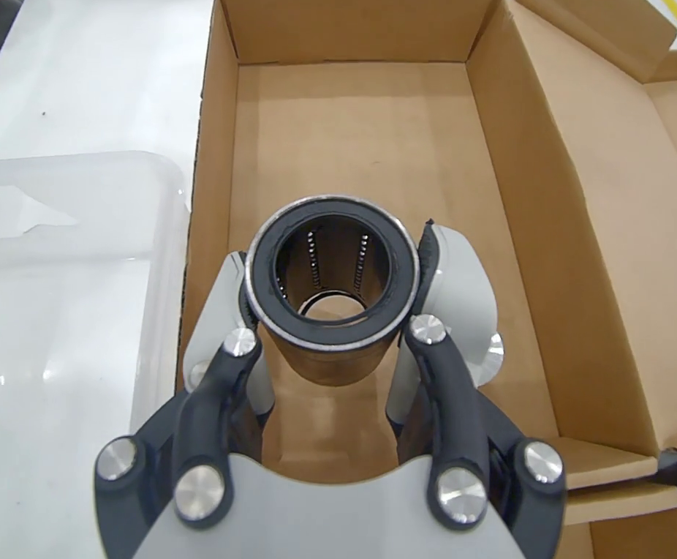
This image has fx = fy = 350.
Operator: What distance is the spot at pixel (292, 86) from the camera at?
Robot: 28.1 centimeters
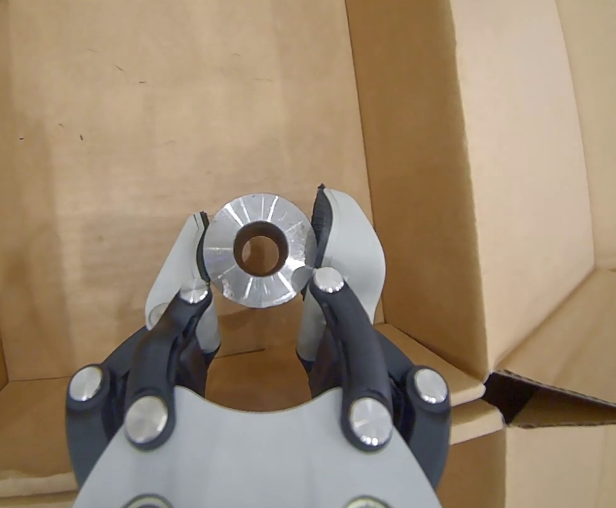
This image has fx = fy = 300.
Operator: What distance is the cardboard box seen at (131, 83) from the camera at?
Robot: 13.4 centimeters
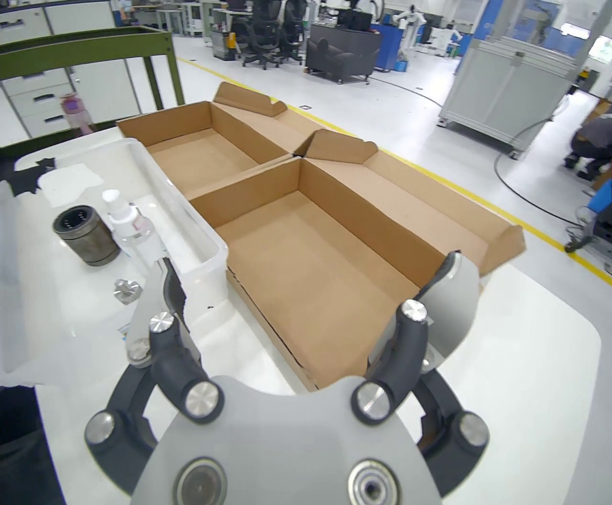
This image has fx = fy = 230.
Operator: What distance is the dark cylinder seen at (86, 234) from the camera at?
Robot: 27.5 centimeters
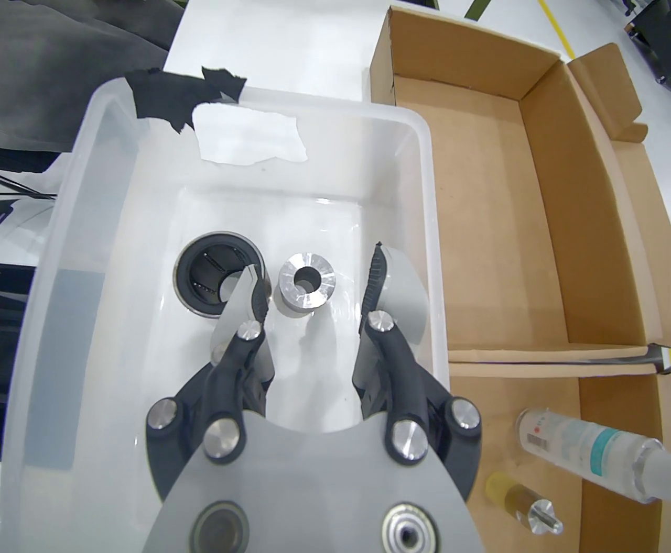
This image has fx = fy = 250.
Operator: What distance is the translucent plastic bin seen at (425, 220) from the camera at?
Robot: 14.1 centimeters
